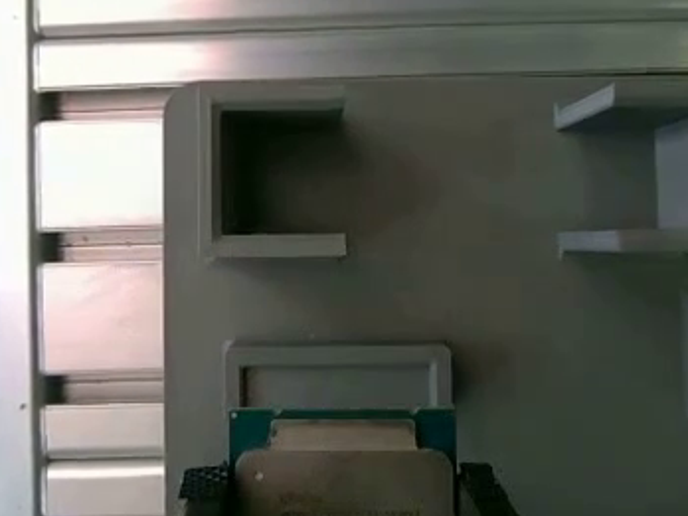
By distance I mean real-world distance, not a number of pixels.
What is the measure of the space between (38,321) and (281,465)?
0.332ft

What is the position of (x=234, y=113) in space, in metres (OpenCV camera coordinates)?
(-0.026, -0.034, 0.182)

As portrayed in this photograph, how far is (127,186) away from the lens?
0.217 meters

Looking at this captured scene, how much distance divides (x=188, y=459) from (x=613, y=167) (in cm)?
14.0

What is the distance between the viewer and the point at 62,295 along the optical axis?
0.714ft

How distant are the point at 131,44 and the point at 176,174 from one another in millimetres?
41

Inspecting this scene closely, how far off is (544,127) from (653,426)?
8.6 cm

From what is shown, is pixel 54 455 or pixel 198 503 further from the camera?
pixel 54 455

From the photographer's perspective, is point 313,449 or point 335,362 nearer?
point 313,449

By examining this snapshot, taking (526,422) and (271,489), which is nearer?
(271,489)

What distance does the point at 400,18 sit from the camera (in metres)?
0.221

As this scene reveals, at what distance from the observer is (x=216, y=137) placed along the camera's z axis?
17.6 centimetres

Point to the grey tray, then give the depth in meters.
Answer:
(556, 362), 0.220 meters

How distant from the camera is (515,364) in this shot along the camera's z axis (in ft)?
0.719

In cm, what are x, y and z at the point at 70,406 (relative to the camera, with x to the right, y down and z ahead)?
(-7.7, 4.2, 22.0)

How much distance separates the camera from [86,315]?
218 millimetres

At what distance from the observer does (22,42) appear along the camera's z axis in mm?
214

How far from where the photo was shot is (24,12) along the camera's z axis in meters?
0.214
